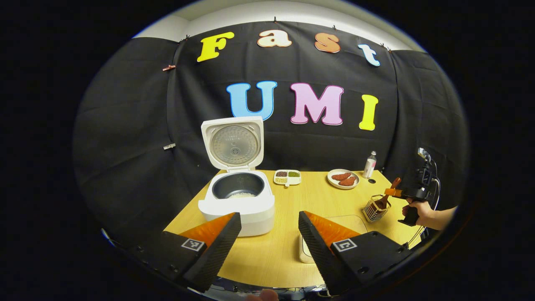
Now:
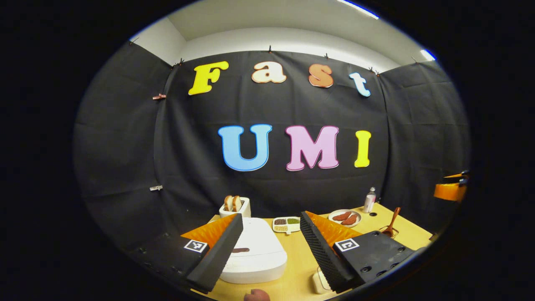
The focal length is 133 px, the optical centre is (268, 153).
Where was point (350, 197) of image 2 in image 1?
[353, 158]
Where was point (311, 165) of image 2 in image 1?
[314, 120]
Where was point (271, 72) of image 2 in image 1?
[276, 38]
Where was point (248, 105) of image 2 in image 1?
[255, 66]
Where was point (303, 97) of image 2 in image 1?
[309, 58]
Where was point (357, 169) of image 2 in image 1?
[362, 131]
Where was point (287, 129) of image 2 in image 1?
[292, 86]
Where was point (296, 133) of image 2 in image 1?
[301, 90]
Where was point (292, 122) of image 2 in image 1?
[297, 80]
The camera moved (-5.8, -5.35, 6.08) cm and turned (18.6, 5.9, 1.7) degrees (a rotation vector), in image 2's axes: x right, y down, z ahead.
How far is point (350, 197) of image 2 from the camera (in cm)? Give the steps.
In image 1: (353, 158)
Lens distortion: too large to triangulate
Depth by eye ≈ 76.9 cm
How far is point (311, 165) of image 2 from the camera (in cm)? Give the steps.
In image 1: (314, 120)
Lens distortion: too large to triangulate
Depth by eye ≈ 80.7 cm
